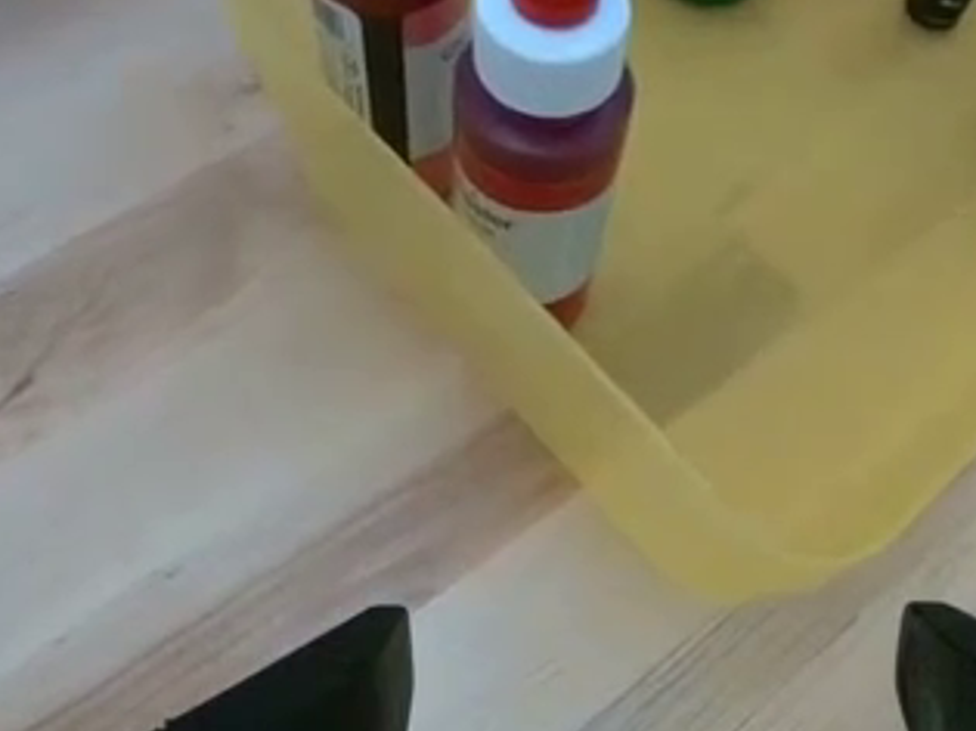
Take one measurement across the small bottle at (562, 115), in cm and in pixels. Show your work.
Physical size ≈ 3.1 cm
Endpoints: (456, 93), (623, 128)
Size in pixels = √((623 − 456)² + (128 − 93)²) = 171 px
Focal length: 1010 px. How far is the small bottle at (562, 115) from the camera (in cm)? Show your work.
Depth = focal length × physical size / size in pixels = 1010 × 3.1 / 171 = 18.3 cm
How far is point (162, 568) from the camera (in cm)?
22.7
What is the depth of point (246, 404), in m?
0.243
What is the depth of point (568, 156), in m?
0.182
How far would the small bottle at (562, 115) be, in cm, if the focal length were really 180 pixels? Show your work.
Depth = focal length × physical size / size in pixels = 180 × 3.1 / 171 = 3.3 cm
